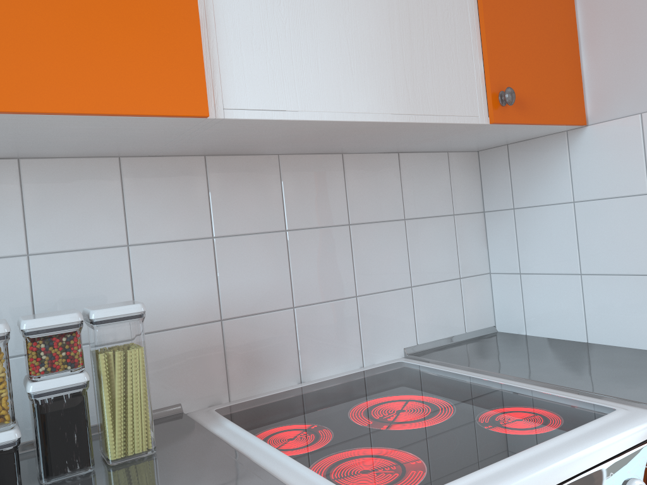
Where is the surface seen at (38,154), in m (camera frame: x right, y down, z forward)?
(-0.50, -0.15, 1.05)

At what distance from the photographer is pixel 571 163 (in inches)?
56.5

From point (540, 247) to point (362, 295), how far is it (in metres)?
0.52

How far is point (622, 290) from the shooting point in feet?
4.44

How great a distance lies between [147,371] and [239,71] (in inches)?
20.9

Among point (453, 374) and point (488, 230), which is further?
point (488, 230)

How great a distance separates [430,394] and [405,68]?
0.66 m

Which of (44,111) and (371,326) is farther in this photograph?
(371,326)

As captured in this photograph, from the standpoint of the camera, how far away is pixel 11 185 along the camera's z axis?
105cm

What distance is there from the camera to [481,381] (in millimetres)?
1200

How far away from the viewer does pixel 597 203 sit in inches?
54.5

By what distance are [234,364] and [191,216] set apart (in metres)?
0.35

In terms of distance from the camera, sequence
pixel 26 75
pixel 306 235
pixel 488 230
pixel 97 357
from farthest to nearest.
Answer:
pixel 488 230
pixel 306 235
pixel 97 357
pixel 26 75

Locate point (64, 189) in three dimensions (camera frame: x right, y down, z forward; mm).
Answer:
(-477, -91, 1101)

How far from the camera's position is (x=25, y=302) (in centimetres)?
106

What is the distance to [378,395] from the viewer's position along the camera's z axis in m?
1.17

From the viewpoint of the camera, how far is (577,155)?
142cm

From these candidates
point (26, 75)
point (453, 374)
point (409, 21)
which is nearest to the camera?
point (26, 75)

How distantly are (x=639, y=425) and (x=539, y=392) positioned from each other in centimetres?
20

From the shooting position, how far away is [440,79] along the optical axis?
3.79 ft

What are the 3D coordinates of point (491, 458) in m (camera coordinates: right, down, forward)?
(0.27, 0.32, 0.81)

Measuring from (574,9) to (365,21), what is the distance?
651 mm

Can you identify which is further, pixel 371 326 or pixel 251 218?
pixel 371 326
